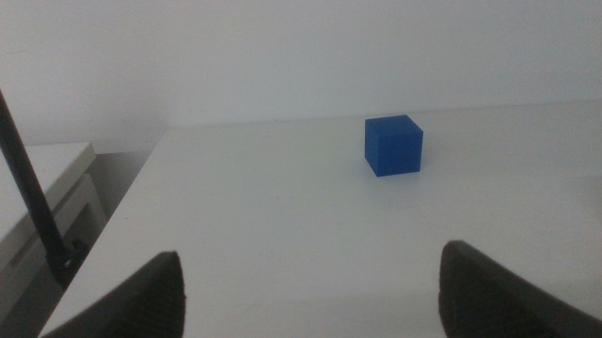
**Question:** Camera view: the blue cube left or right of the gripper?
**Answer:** Right.

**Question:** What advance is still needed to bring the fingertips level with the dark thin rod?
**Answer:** About 0.300 meters.

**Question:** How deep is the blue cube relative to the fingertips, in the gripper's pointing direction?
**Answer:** About 0.342 meters.

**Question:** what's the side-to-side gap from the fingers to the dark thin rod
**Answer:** Left: 0.286 meters.

